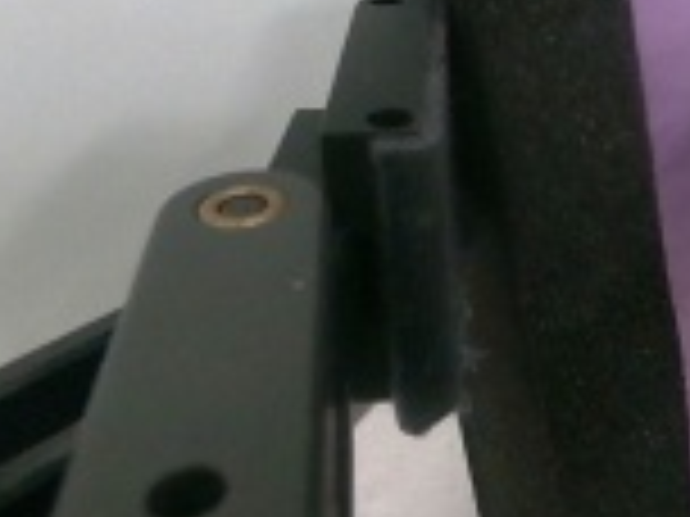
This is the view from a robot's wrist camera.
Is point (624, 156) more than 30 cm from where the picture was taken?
No
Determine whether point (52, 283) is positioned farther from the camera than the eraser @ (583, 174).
Yes
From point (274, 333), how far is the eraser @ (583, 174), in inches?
2.0
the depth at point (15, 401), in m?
0.082
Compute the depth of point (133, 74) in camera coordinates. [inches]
6.4
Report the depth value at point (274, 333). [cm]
6.7
